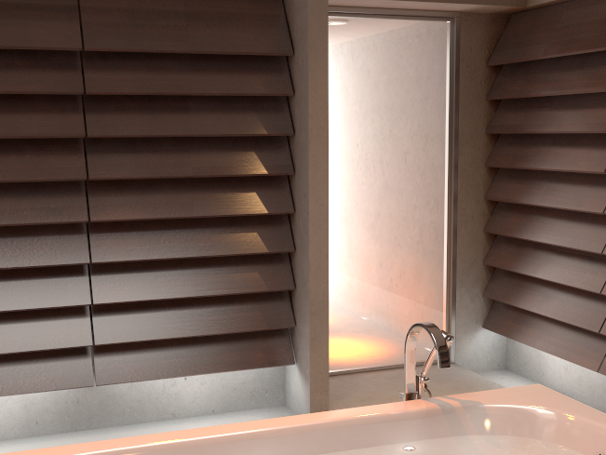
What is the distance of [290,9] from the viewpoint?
13.0 ft

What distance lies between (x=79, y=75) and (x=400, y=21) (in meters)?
1.82

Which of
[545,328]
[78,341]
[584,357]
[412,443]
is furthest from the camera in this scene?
[545,328]

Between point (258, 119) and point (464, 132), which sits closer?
point (258, 119)

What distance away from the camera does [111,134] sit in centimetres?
366

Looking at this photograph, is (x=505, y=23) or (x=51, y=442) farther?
(x=505, y=23)

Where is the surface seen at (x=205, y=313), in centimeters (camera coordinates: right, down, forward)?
(-47, 41, 396)

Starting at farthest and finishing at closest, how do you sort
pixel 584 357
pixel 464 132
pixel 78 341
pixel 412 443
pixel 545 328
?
1. pixel 464 132
2. pixel 545 328
3. pixel 584 357
4. pixel 78 341
5. pixel 412 443

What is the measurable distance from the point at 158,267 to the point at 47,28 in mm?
1182

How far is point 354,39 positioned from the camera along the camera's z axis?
443 cm

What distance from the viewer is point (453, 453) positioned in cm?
239

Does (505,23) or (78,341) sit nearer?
(78,341)

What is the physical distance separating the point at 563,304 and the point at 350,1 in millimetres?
1881

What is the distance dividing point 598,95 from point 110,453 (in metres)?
2.92

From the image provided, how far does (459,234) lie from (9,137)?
2520 millimetres

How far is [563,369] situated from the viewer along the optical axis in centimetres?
447

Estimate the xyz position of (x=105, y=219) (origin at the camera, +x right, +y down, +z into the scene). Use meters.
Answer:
(-0.89, -0.04, 3.69)

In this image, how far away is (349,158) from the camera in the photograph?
14.7ft

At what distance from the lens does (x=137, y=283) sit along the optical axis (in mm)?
3816

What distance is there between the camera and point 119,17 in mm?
3706

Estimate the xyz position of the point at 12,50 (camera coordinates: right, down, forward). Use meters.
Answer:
(-1.27, -0.77, 3.57)

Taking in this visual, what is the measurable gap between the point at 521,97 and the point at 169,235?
6.61 feet

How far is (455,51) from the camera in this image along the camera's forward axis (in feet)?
15.2
